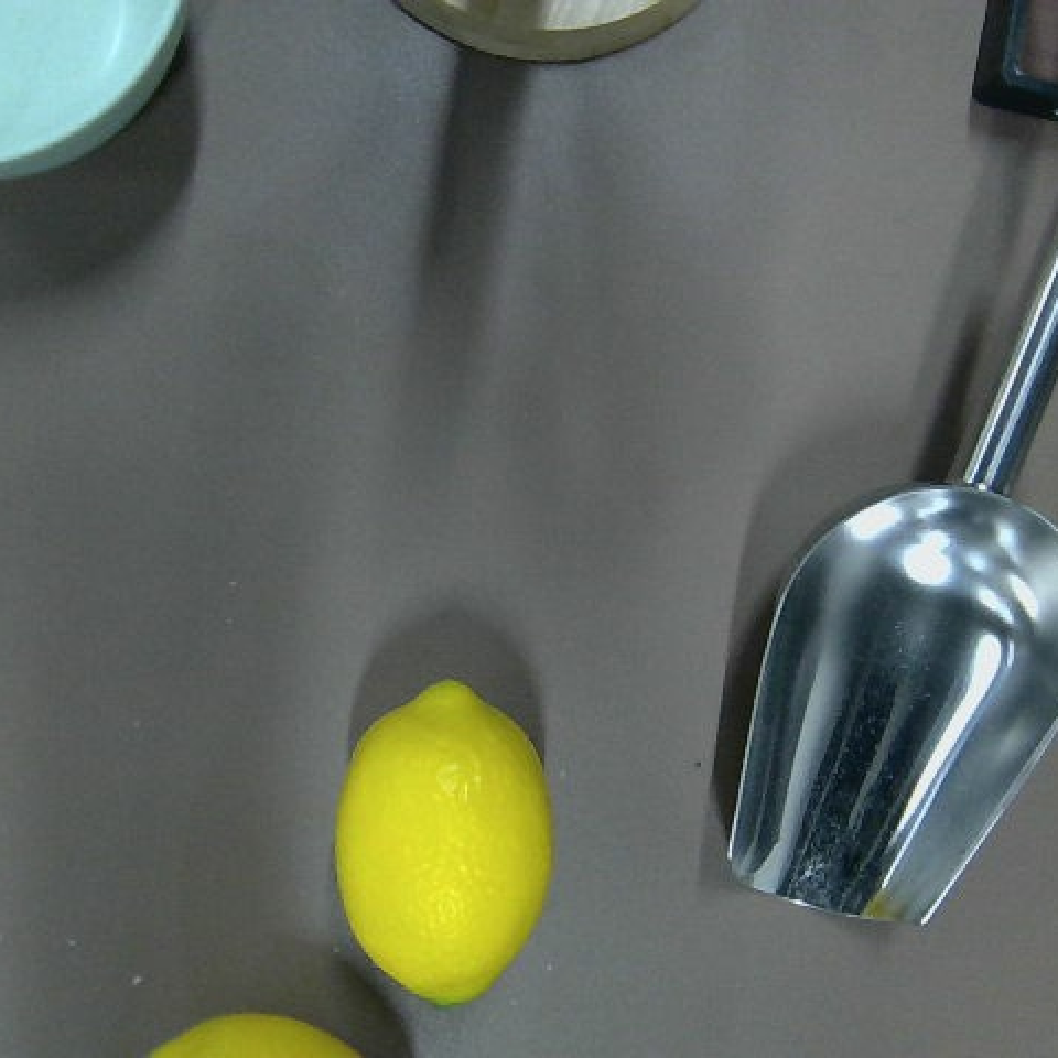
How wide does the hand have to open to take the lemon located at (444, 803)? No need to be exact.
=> Approx. 6 cm
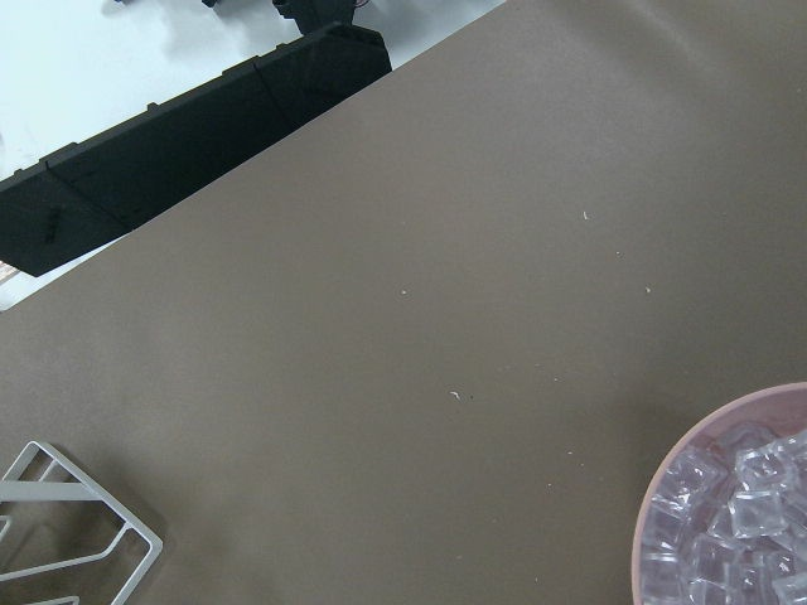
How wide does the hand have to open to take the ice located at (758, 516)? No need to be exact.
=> Approx. 3 cm
